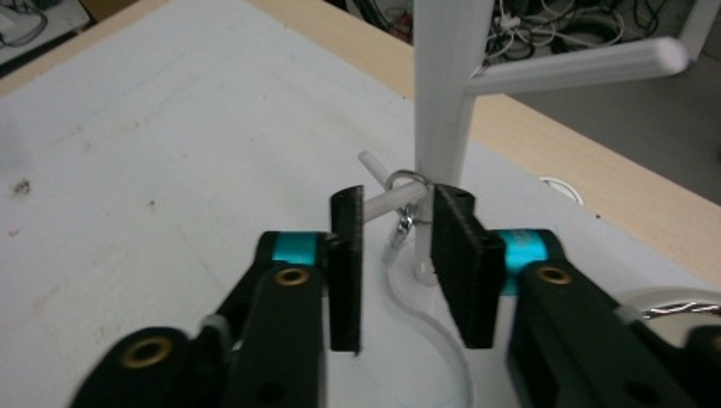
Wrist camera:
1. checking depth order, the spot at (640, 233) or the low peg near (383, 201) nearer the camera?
Closer: the low peg near (383, 201)
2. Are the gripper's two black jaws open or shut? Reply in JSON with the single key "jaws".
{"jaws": "open"}
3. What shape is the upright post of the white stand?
The upright post is a long, straight cylinder.
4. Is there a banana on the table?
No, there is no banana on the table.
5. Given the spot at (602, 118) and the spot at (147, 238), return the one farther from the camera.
The spot at (602, 118) is deeper.
